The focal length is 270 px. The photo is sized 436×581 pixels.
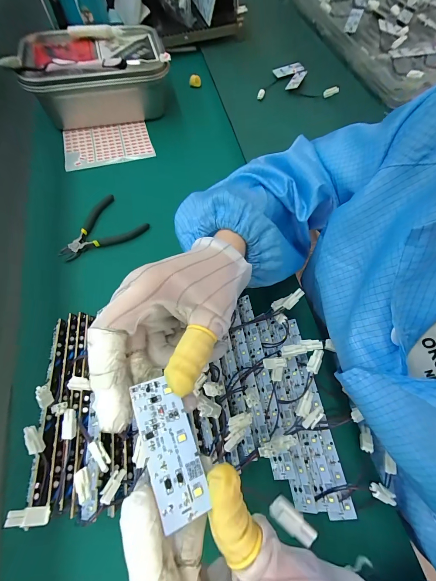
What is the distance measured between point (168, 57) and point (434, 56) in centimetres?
48.5

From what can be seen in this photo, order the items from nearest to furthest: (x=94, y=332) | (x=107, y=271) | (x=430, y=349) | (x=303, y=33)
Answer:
(x=94, y=332), (x=430, y=349), (x=107, y=271), (x=303, y=33)

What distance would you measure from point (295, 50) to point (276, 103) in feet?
0.544

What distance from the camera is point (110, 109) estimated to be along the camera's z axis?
47.6cm

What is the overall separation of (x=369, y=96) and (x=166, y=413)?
63.6 cm

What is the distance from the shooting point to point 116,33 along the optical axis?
1.549ft

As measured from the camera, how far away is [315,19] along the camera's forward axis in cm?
61.0

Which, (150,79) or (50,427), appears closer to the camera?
(50,427)

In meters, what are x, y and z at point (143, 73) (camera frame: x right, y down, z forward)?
(-0.121, -0.350, 0.433)

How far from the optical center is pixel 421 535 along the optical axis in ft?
0.779

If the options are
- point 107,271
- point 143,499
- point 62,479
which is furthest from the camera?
point 107,271

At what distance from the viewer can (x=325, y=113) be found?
0.529 m

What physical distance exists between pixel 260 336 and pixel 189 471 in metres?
0.204

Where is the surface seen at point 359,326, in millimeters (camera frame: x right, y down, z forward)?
(110, 28, 209)

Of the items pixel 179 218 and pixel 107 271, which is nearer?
pixel 179 218

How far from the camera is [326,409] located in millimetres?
296

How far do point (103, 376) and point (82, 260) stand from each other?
0.970 ft

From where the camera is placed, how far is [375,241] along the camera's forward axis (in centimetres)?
23.0

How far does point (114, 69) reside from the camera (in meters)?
0.426

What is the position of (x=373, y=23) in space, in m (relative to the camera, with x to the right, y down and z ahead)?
(0.338, -0.581, 0.583)

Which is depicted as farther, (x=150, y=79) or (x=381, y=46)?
(x=381, y=46)

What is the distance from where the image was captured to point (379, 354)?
8.16 inches

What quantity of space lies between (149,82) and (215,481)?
55.4cm
